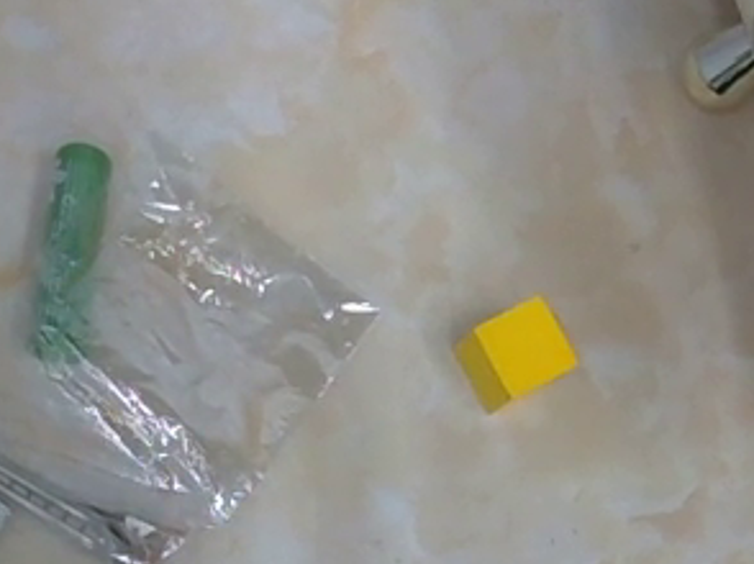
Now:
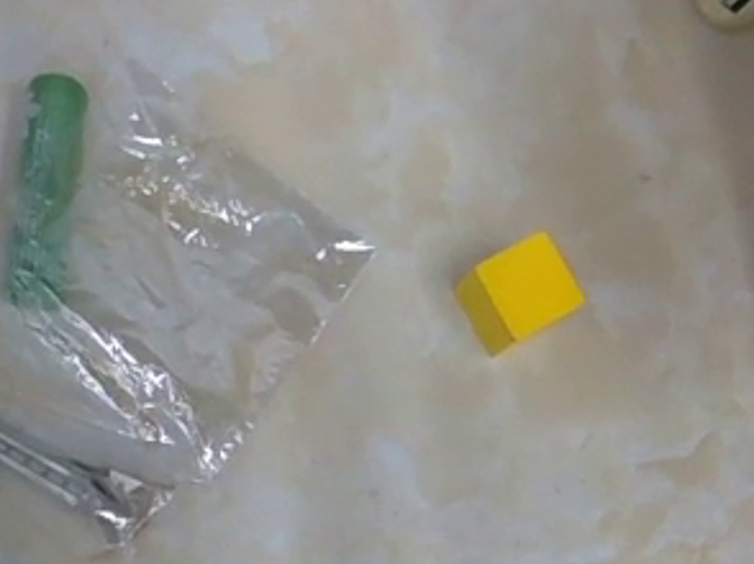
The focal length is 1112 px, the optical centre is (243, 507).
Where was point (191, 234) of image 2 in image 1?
[206, 294]
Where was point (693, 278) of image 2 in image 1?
[682, 342]
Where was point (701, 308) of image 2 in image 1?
[689, 371]
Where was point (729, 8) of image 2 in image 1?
[715, 91]
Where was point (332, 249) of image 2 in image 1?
[339, 310]
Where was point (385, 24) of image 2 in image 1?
[392, 101]
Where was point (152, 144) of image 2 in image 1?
[171, 210]
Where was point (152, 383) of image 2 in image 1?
[167, 433]
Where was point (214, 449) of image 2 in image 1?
[224, 497]
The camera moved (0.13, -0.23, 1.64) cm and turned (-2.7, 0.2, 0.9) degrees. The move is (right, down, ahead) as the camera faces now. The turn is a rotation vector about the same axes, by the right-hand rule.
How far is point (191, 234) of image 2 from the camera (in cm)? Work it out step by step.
Match in image 1: (206, 294)
Lens distortion: small
Corrected for the turn = (206, 294) rotated by (2.7, -0.2, -0.9) degrees = (198, 240)
Shift in x = 198 - 191 = 7 px, too small to triangulate
Estimated depth ≈ 33.9 cm
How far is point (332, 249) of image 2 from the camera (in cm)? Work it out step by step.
Match in image 1: (339, 310)
Lens distortion: small
Corrected for the turn = (339, 310) rotated by (2.7, -0.2, -0.9) degrees = (332, 254)
Shift in y = 254 - 249 = 5 px, too small to triangulate
Estimated depth ≈ 34.3 cm
